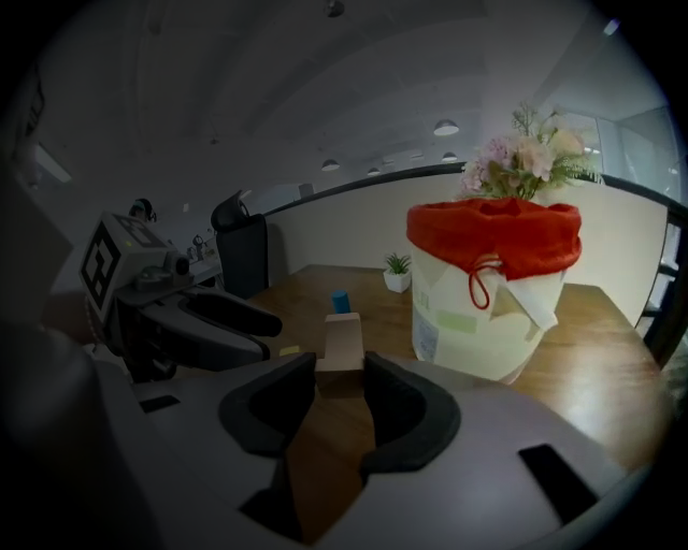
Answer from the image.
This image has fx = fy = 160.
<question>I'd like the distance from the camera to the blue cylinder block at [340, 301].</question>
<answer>29.1 cm</answer>
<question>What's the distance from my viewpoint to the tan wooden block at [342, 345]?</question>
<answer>11.1 cm</answer>
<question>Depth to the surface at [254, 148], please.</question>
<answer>328.2 cm</answer>
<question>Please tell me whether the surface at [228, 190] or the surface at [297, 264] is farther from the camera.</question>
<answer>the surface at [228, 190]</answer>
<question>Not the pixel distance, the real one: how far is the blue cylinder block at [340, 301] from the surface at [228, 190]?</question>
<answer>470.0 cm</answer>
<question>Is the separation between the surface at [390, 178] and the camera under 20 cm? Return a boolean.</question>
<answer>false</answer>
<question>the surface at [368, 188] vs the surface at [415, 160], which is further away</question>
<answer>the surface at [415, 160]</answer>
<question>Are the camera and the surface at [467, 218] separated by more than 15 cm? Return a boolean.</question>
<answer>false</answer>
